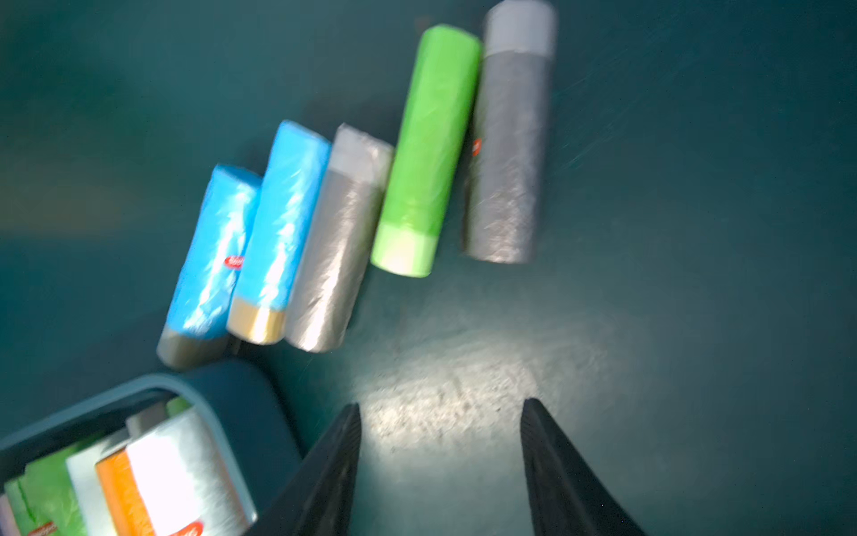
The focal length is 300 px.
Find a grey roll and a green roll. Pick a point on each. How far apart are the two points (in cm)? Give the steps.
Grey roll: pixel (513, 99), depth ≈ 17.9 cm
Green roll: pixel (442, 92), depth ≈ 19.0 cm
Offset across the image ≈ 4.3 cm
Depth offset = 19.0 - 17.9 = 1.1 cm
Distance = √(offset across the image² + depth offset²) = √(4.3² + 1.1²) = 4.4 cm
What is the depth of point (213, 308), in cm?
23.8
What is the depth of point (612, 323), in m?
0.21
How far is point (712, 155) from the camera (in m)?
0.20
